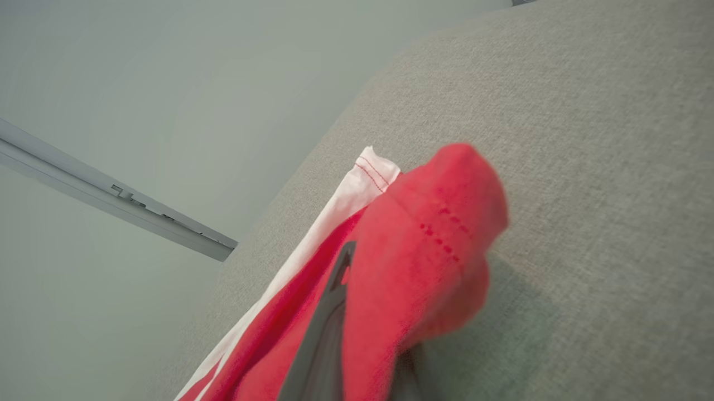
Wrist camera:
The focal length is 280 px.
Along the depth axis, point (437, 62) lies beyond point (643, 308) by 16.0 cm.
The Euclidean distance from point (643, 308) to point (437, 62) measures 23.1 cm.
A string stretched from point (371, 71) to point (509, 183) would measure 59.0 cm.
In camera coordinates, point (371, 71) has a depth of 61.9 cm.
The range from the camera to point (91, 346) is 59.2 cm.
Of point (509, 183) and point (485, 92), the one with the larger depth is point (485, 92).
